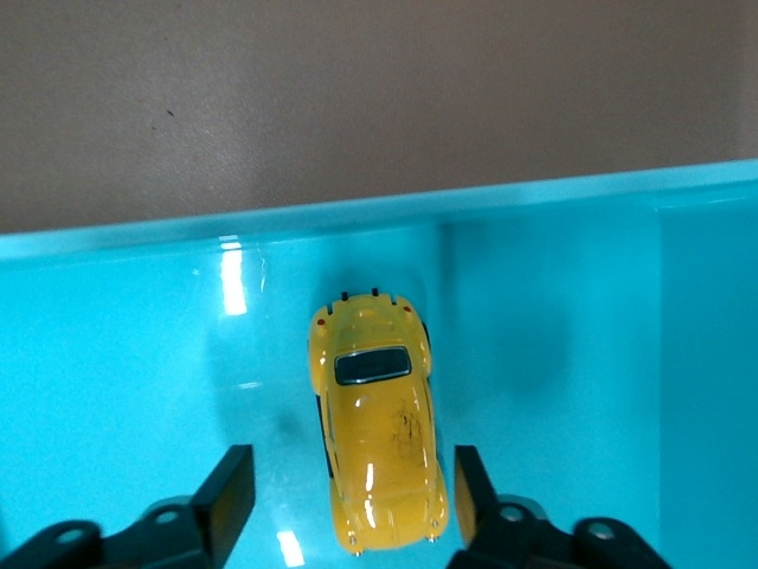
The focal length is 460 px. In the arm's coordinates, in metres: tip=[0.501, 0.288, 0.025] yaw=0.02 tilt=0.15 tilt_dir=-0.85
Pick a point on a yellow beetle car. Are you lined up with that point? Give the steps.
Yellow beetle car: at (377, 424)
Going straight down, the gripper lands at: (353, 463)
Error right in the picture ≈ 0.007 m
Error up in the picture ≈ 0.023 m
Picture right, in the arm's axes = (cos(yaw), sin(yaw)) = (cos(0.02), sin(0.02)) = (1.000, 0.020)
Picture up, in the arm's axes = (-sin(yaw), cos(yaw)) = (-0.020, 1.000)
Move = error right * picture right + error up * picture up = 0.007 * (1.000, 0.020) + 0.023 * (-0.020, 1.000) = (0.007, 0.023) m
Target = tip + move = (0.501, 0.288) + (0.007, 0.023) = (0.508, 0.311) m
Distance to move = sqrt(0.007^2 + 0.023^2) = 0.024 m
Lined up (within 0.02 m)? 0.024 >= 0.02, so no
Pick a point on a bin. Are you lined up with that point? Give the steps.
Bin: at (143, 390)
Going straight down, the gripper lands at: (353, 463)
Error right in the picture ≈ -0.080 m
Error up in the picture ≈ 0.022 m
Picture right, in the arm's axes = (cos(yaw), sin(yaw)) = (cos(0.02), sin(0.02)) = (1.000, 0.020)
Picture up, in the arm's axes = (-sin(yaw), cos(yaw)) = (-0.020, 1.000)
Move = error right * picture right + error up * picture up = -0.080 * (1.000, 0.020) + 0.022 * (-0.020, 1.000) = (-0.080, 0.020) m
Target = tip + move = (0.501, 0.288) + (-0.080, 0.020) = (0.421, 0.308) m
Distance to move = sqrt((-0.080)^2 + 0.020^2) = 0.082 m
Lined up (within 0.02 m)? 0.082 >= 0.02, so no
